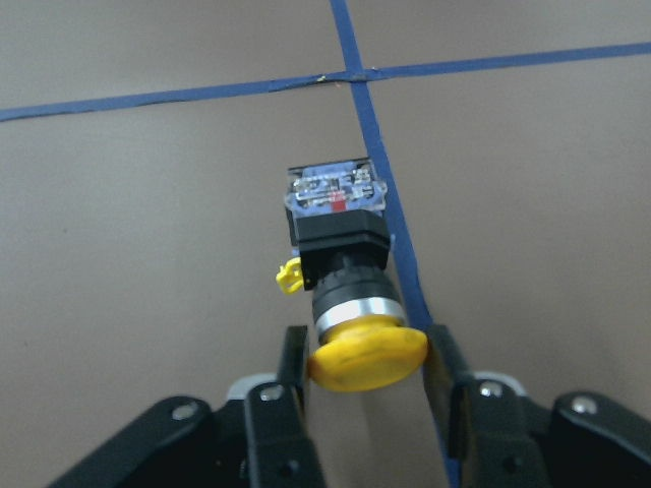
What's the camera's distance to the surface at (294, 272)?
a) 7 inches b) 11 inches c) 4 inches d) 3 inches
a
Estimate the true distance between the surface at (294, 272) and the surface at (570, 74).
a) 17 inches b) 10 inches c) 5 inches
b
Between the surface at (50, 133) and the surface at (154, 214), what's the distance?
a) 6 inches b) 2 inches c) 4 inches d) 10 inches
c
Depth of the surface at (431, 353) from the viewer?
a) 2 inches b) 3 inches c) 6 inches d) 1 inch
c
Length of the straight line joining the surface at (349, 373) and the surface at (431, 353)?
a) 8 inches b) 4 inches c) 1 inch d) 2 inches
c
Could you estimate how far the surface at (154, 214) is from the camera?
a) 5 inches b) 10 inches
b
